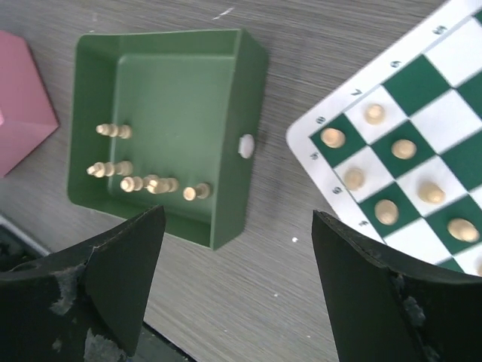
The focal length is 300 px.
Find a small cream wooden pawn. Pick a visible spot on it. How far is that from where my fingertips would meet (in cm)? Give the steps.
Where the fingertips would meet: at (236, 216), depth ≈ 14.9 cm
Small cream wooden pawn: at (461, 229), depth ≈ 21.5 cm
Ahead = object depth − fingertip depth = 21.5 − 14.9 = 6.6 cm
Right of the fingertips ≈ 16.5 cm
Down from the fingertips ≈ 1.8 cm
Distance = √(ahead² + right² + down²) = √(6.6² + 16.5² + 1.8²) = 17.9 cm
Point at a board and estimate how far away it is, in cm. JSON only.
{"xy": [425, 79], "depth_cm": 23.3}
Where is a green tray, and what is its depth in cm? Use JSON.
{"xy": [186, 90], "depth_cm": 32.2}
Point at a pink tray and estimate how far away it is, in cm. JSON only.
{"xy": [27, 116], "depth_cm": 37.1}
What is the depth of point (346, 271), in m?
0.102
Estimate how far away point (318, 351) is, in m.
0.284
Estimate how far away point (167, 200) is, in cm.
34.0
